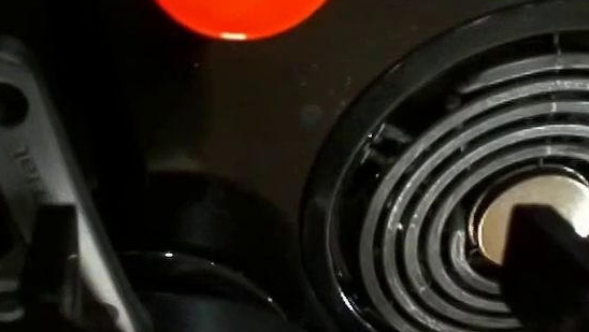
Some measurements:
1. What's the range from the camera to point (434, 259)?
437 millimeters.
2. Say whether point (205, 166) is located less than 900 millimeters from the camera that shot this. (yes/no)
Yes.
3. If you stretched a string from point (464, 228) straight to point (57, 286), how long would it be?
334 millimeters.
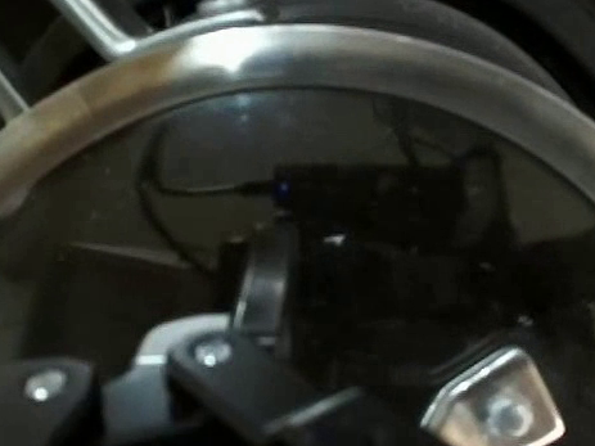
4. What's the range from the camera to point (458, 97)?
168 millimeters.
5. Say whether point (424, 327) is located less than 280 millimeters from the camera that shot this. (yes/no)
Yes.
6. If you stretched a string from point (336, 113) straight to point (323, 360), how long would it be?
48 millimeters.
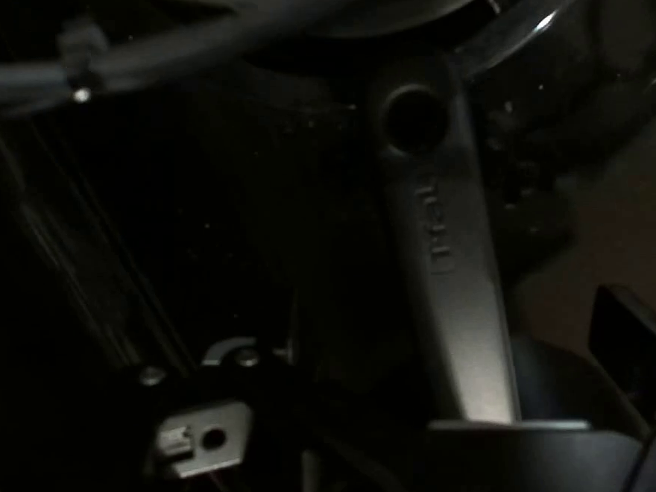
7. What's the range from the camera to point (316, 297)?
252 millimeters.
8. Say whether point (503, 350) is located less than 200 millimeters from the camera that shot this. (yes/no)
Yes.
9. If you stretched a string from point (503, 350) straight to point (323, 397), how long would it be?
87 millimeters.
